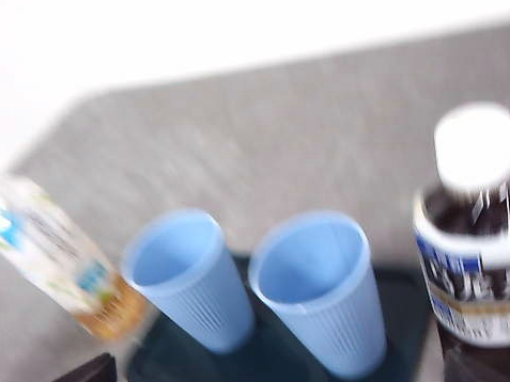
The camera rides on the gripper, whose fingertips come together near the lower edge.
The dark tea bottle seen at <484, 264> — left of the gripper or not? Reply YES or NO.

NO

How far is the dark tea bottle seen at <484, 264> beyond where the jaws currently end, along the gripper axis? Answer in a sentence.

The axial distance from the jaws to the dark tea bottle seen at <484, 264> is 3.4 in.

